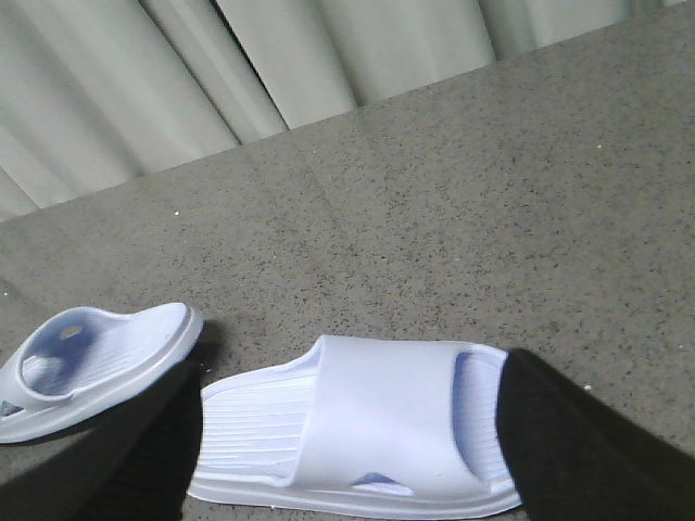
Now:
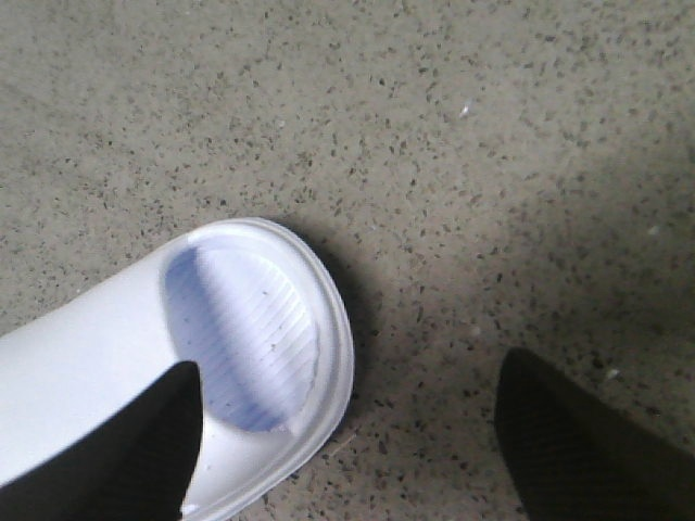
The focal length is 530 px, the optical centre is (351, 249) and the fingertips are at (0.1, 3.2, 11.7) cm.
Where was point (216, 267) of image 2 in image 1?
[479, 371]
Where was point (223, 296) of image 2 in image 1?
[475, 387]
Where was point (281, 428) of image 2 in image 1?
[486, 483]
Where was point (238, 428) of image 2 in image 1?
[466, 464]
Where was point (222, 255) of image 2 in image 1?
[485, 366]
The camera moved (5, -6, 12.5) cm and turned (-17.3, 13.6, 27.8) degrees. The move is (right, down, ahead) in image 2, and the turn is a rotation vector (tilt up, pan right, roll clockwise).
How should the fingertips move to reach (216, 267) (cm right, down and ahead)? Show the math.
In image 1: (479, 371)
Lens distortion: small
Corrected for the turn = (479, 371) rotated by (17.3, -13.6, -27.8) degrees = (356, 172)
Disparity in x = 356 - 216 = 140 px
Pixels from centre = 356 - 351 = 5 px
Depth = (focal length * move right - pixels from centre * move ahead) / disparity = (530 * 5 - 5 * 12.5) / 140 = (2650 - 62.5) / 140 = 2587.5 / 140 = 18.5 cm
Right of the camera = (x - centre x) * depth / focal length = (216 - 351) * 18.5 / 530 = -4.7 cm
Down from the camera = (y - centre y) * depth / focal length = (267 - 249) * 18.5 / 530 = 0.6 cm
From the fingertips = (right, down, depth) - fingertips = (-4.7, 0.6, 18.5) - (0.1, 3.2, 11.7) = (-4.8, -2.6, 6.8) cm
Between the fingers? no
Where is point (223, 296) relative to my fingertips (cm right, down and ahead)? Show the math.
In image 1: (475, 387)
Lens distortion: small
Corrected for the turn = (475, 387) rotated by (17.3, -13.6, -27.8) degrees = (359, 187)
Disparity in x = 359 - 223 = 136 px
Pixels from centre = 359 - 351 = 8 px
Depth = (focal length * move right - pixels from centre * move ahead) / disparity = (530 * 5 - 8 * 12.5) / 136 = (2650 - 100) / 136 = 2550 / 136 = 18.8 cm
Right of the camera = (x - centre x) * depth / focal length = (223 - 351) * 18.8 / 530 = -4.5 cm
Down from the camera = (y - centre y) * depth / focal length = (296 - 249) * 18.8 / 530 = 1.7 cm
From the fingertips = (right, down, depth) - fingertips = (-4.5, 1.7, 18.8) - (0.1, 3.2, 11.7) = (-4.6, -1.5, 7.1) cm
Between the fingers? no
